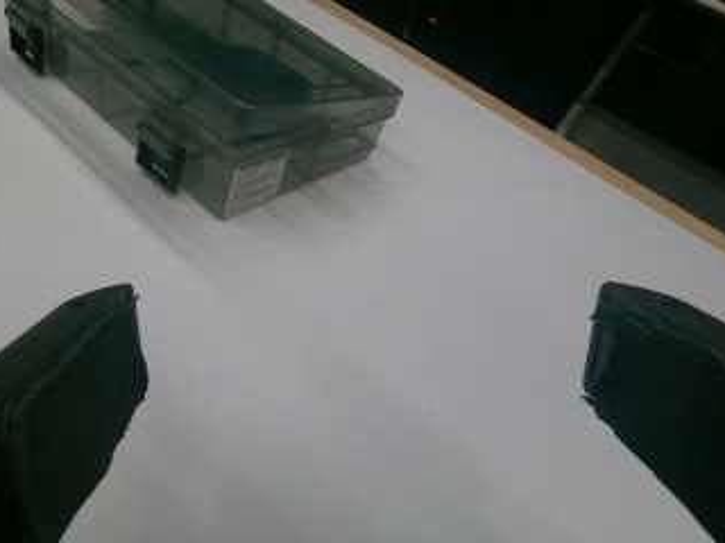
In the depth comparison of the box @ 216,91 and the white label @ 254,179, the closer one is the box.
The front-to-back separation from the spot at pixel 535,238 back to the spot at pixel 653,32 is 1.14 m.
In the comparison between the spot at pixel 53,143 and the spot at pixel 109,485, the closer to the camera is the spot at pixel 109,485.
